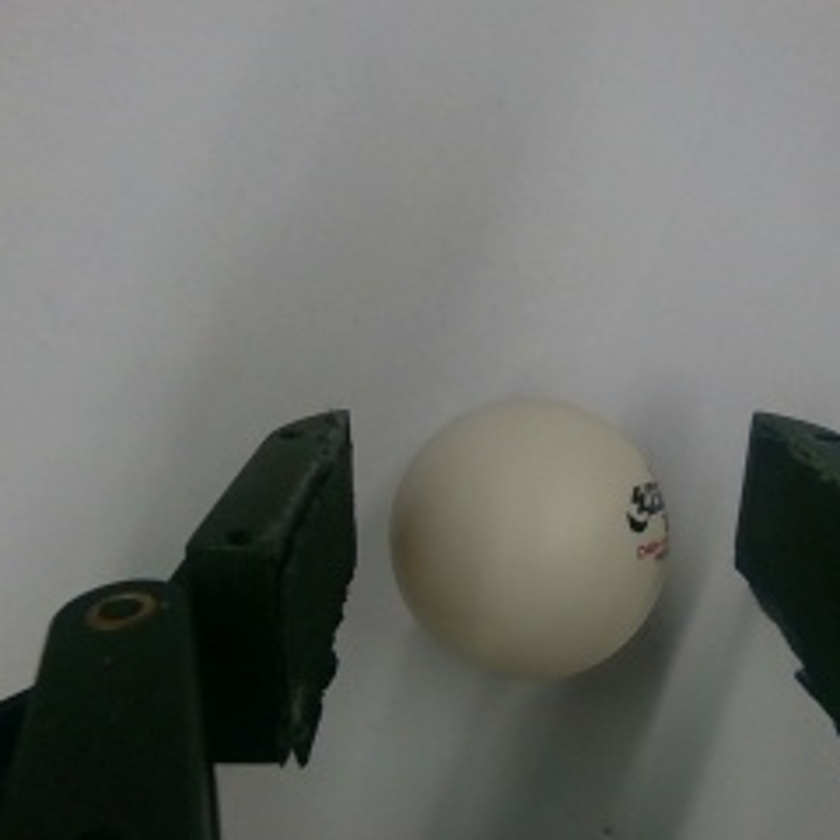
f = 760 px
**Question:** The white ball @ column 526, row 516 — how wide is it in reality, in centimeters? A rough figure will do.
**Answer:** Approximately 4 centimeters.

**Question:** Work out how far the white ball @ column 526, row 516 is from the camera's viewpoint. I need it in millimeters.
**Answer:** Depth: 99 millimeters.

